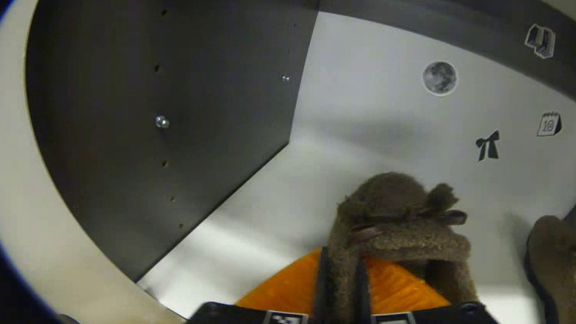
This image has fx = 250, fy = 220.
Query: How far off is point (446, 147) from whoever took this picture (inches)? Reply in plain English.
Result: It's roughly 9.9 inches from the lens.
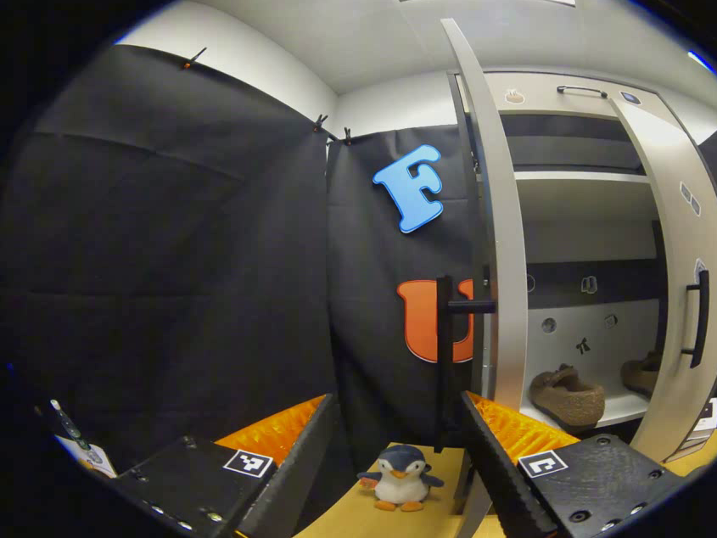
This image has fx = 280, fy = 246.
Query: How far off is point (405, 291) from whoever took this picture (inches)? Reply in plain English.
Result: It's roughly 32.8 inches from the lens.
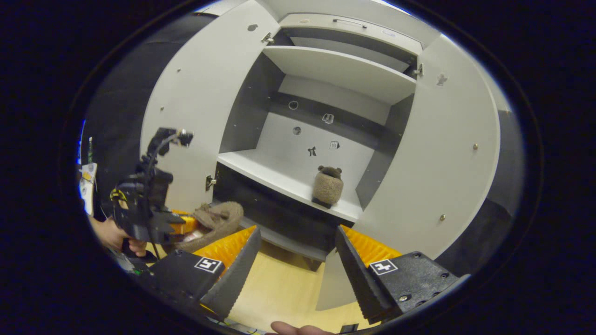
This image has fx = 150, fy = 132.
Query: How far off is point (349, 98) from whoever took this picture (inches)? Reply in plain English.
Result: It's roughly 21.2 inches from the lens.
